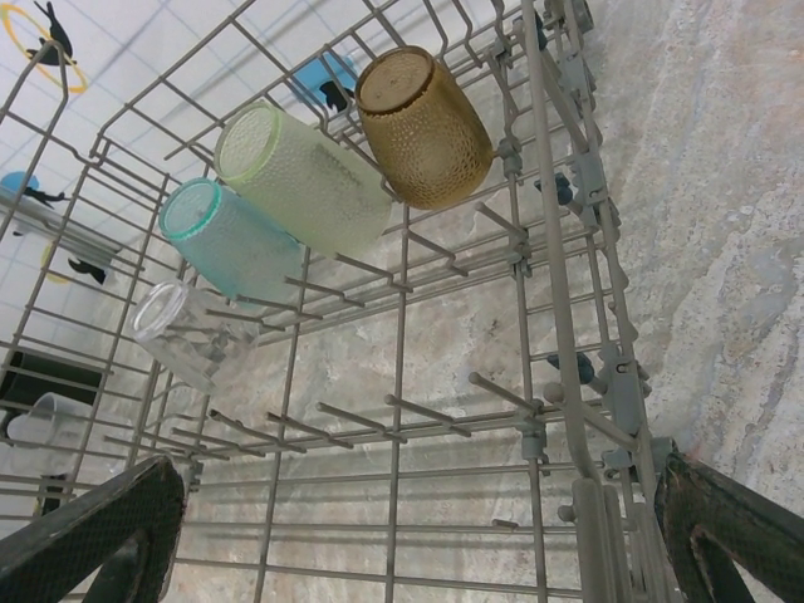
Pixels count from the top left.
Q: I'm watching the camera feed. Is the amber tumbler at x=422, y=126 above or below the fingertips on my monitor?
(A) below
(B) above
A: B
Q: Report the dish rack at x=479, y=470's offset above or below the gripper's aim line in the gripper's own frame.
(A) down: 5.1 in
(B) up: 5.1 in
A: A
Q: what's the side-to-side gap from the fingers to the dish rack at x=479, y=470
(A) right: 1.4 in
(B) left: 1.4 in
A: A
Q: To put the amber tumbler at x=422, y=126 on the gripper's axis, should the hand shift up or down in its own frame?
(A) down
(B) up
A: B
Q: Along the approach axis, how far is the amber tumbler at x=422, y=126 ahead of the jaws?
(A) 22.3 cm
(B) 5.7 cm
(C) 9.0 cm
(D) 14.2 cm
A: A
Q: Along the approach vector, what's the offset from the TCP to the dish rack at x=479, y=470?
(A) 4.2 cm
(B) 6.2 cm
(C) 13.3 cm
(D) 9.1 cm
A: C
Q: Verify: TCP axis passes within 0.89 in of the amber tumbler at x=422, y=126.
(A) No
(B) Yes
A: A
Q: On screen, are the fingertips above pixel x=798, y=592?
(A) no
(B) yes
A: B
